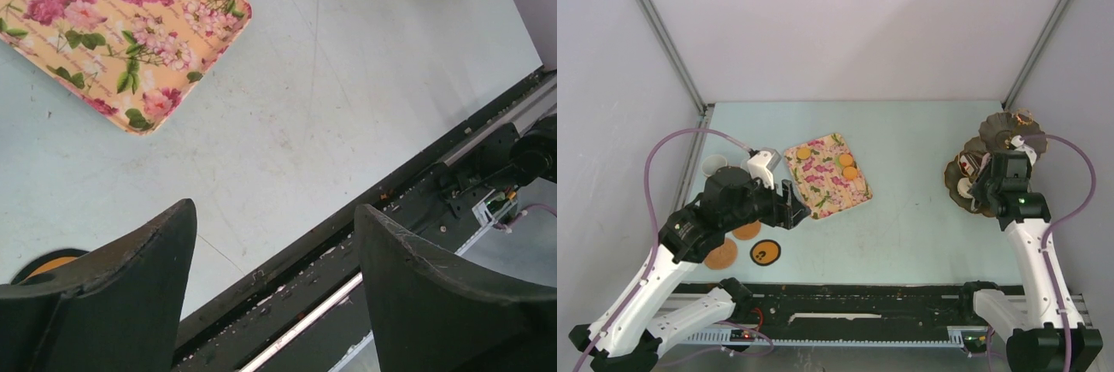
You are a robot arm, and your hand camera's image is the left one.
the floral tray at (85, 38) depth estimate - 38 centimetres
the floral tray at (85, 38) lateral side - left
